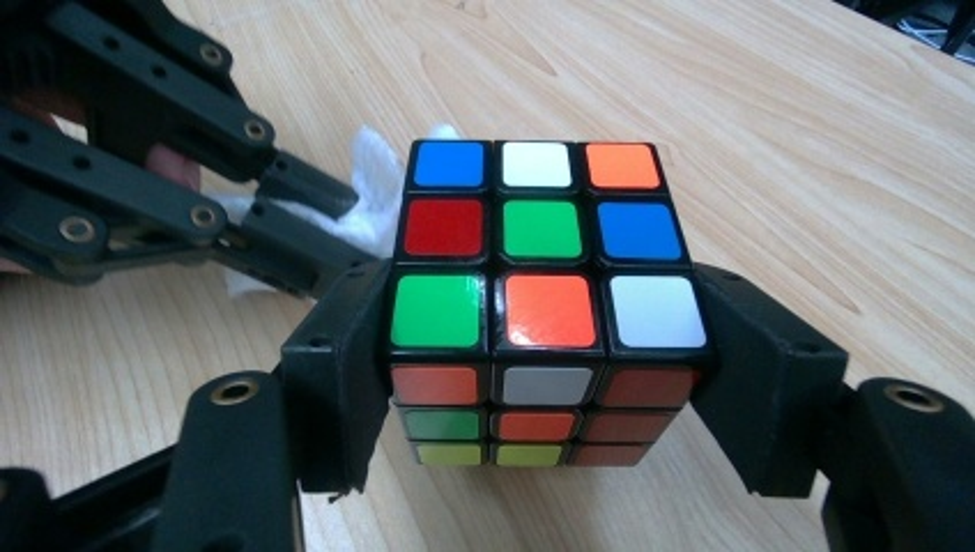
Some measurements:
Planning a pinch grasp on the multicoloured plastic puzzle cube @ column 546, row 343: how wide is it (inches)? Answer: 1.9 inches wide.
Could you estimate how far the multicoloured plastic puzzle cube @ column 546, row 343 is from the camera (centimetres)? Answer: I'd estimate 7.3 centimetres.
